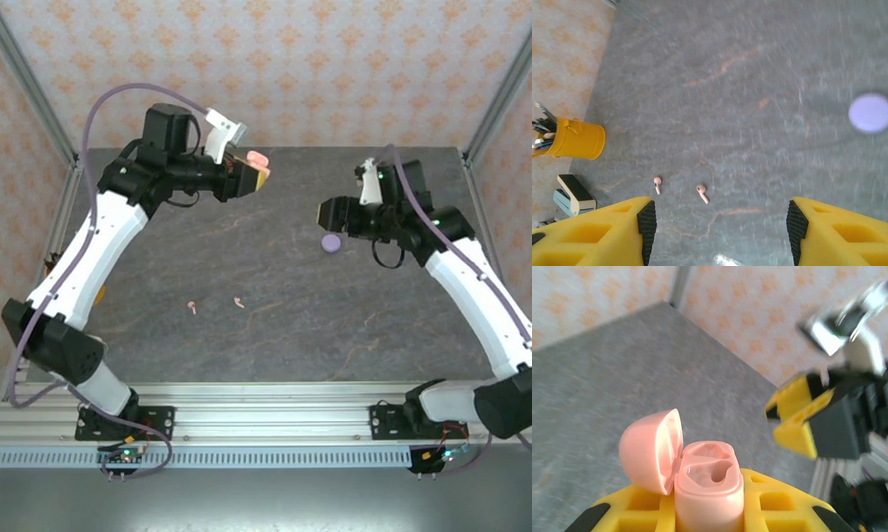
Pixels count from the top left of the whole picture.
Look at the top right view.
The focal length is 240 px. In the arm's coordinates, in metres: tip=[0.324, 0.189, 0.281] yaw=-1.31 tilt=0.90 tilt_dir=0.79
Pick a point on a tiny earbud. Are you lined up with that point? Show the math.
Tiny earbud: at (701, 193)
Going straight down, the gripper lands at: (832, 193)
Gap right in the picture ≈ -0.205 m
Gap up in the picture ≈ -0.001 m
Picture right, in the arm's axes = (cos(yaw), sin(yaw)) = (cos(-1.31), sin(-1.31)) = (0.258, -0.966)
Picture up, in the arm's axes = (-sin(yaw), cos(yaw)) = (0.966, 0.258)
Move = gap right × picture right + gap up × picture up = -0.205 × (0.258, -0.966) + (-0.001) × (0.966, 0.258) = (-0.054, 0.198) m
Goal = tip + move = (0.324, 0.189) + (-0.054, 0.198) = (0.270, 0.387) m
Length of the move = √((-0.054)² + 0.198²) = 0.205 m
Lined up (within 0.02 m)? 0.205 ≥ 0.02, so no
